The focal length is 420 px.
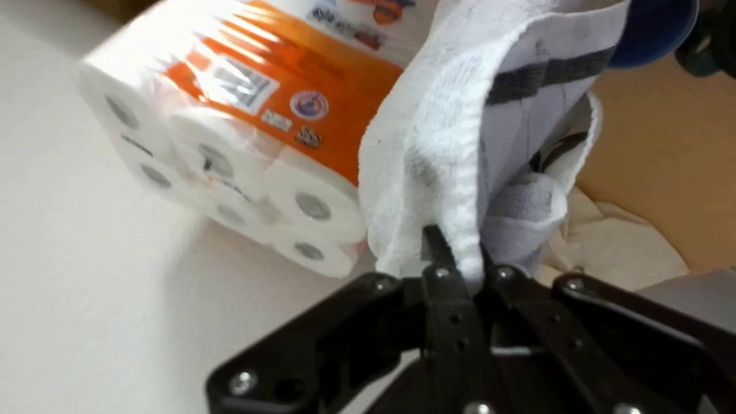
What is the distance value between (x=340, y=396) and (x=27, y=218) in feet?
2.183

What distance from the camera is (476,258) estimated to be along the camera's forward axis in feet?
0.458

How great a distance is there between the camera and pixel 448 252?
14.5 centimetres

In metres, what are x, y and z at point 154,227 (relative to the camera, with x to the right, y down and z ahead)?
(-0.310, 0.027, 0.605)

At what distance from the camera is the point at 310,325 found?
4.01 inches

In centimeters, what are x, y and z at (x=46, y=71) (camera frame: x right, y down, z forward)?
(-50.8, -21.6, 66.2)

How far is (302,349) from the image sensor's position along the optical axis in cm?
9.4

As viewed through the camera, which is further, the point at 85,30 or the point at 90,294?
the point at 85,30

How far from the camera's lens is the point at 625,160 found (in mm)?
564

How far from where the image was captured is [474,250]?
0.464 ft

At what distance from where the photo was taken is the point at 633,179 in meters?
0.579

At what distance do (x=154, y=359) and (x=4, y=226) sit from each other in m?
0.277

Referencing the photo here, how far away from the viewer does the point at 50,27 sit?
68.9cm

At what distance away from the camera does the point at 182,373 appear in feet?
1.795

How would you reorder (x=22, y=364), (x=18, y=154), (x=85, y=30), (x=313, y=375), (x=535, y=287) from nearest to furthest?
(x=313, y=375) → (x=535, y=287) → (x=22, y=364) → (x=18, y=154) → (x=85, y=30)

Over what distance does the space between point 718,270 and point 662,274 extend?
7.1 cm

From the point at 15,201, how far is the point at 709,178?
0.918 metres

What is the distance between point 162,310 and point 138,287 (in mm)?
46

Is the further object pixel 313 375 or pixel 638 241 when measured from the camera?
pixel 638 241

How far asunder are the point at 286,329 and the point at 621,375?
0.070m

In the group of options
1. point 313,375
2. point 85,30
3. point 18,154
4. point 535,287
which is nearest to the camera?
point 313,375

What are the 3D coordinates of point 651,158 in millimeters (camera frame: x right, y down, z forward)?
(361, -64, 544)
